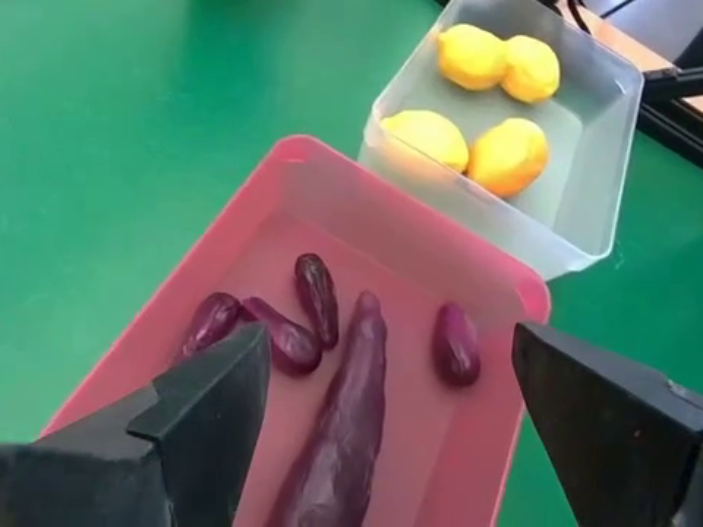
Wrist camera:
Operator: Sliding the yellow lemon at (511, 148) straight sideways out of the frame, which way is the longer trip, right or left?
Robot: left
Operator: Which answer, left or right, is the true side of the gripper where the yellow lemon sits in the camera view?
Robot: right
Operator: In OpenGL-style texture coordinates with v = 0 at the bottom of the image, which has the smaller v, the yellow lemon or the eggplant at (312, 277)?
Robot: the eggplant
